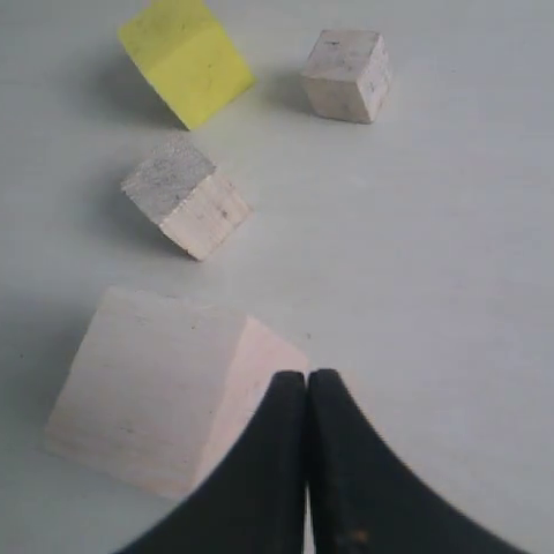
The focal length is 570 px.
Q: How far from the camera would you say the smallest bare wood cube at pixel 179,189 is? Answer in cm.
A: Around 31.2 cm.
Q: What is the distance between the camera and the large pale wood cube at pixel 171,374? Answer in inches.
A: The large pale wood cube at pixel 171,374 sits about 9.3 in away.
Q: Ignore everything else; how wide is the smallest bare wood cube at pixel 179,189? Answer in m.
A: The smallest bare wood cube at pixel 179,189: about 0.045 m.
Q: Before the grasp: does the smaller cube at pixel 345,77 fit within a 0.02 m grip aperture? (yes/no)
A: No.
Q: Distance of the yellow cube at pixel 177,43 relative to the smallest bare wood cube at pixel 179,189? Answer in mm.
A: About 115 mm apart.
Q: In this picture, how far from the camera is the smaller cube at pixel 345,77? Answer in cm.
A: Approximately 33.3 cm.
